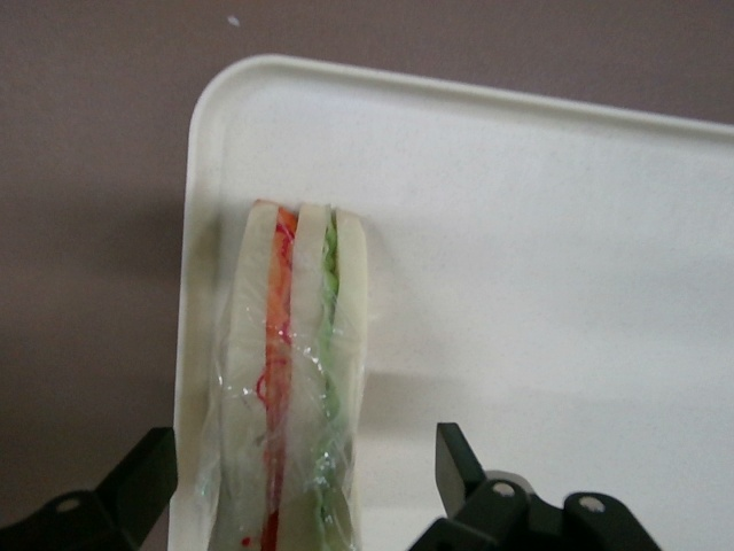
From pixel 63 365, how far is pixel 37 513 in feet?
0.447

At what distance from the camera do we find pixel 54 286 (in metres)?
0.205

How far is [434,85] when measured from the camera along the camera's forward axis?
182 mm

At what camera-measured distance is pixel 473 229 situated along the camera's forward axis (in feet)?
0.649

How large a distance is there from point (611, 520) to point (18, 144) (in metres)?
0.253

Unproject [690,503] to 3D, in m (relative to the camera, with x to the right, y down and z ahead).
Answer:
(0.161, 0.112, 0.223)

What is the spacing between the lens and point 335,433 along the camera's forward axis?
145mm

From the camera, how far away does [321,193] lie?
0.194 metres

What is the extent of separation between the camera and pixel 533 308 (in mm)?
204

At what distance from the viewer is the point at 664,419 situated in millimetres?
215

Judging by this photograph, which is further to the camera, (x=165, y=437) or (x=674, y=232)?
(x=674, y=232)

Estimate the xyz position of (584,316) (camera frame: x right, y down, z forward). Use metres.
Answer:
(0.099, 0.016, 0.205)

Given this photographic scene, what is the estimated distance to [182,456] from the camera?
0.707 feet

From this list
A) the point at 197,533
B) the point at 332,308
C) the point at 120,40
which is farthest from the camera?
the point at 197,533

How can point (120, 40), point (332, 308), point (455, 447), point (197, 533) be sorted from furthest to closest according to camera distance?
point (197, 533) > point (120, 40) > point (332, 308) > point (455, 447)

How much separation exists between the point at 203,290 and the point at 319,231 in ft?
0.219

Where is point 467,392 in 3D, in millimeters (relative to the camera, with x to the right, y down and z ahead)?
(46, 53, 212)

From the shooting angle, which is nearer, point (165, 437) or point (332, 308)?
point (165, 437)

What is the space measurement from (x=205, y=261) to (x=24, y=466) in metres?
0.145

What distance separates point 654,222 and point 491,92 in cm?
9.3

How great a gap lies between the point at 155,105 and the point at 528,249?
175mm

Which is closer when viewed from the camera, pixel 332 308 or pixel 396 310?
pixel 332 308

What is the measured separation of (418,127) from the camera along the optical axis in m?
0.190
